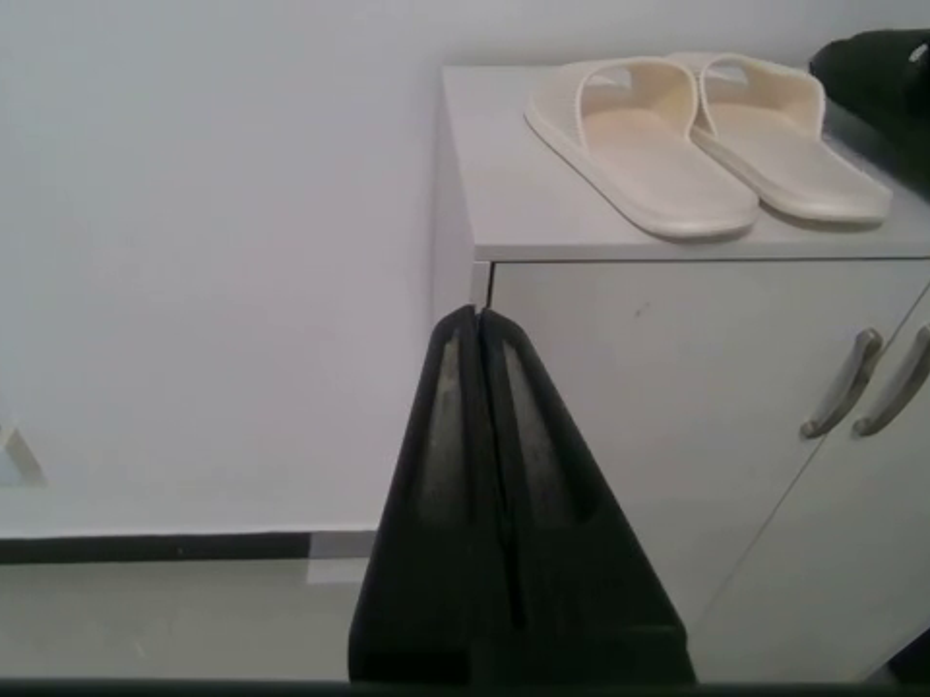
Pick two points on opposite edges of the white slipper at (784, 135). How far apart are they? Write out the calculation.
Real span ≈ 12.8 cm
Edges: (687, 53), (883, 218)
Apparent span = √((883 - 687)² + (218 - 53)²) = 256 px
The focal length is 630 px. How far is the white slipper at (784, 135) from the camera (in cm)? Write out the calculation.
Distance from the camera = focal length · real span / apparent span = 630 · 12.8 / 256 = 31.5 cm
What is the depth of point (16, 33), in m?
0.418
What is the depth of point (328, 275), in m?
0.550
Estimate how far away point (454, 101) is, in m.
0.386
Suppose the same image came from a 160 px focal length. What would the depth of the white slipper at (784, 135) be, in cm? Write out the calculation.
Distance from the camera = focal length · real span / apparent span = 160 · 12.8 / 256 = 8.0 cm
